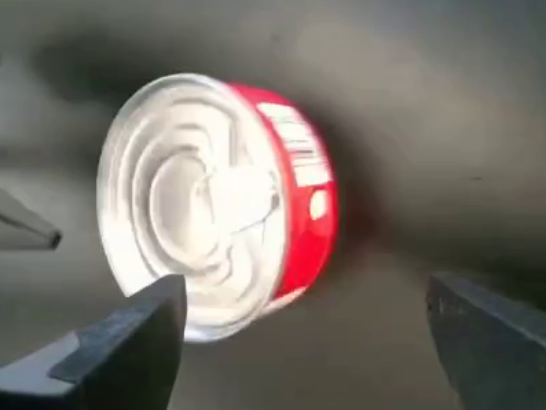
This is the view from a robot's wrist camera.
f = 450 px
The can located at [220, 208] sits 0.143 meters from the camera.
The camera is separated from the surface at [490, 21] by 0.127 meters.
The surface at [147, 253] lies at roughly 0.162 meters from the camera.
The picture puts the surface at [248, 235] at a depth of 0.138 meters.
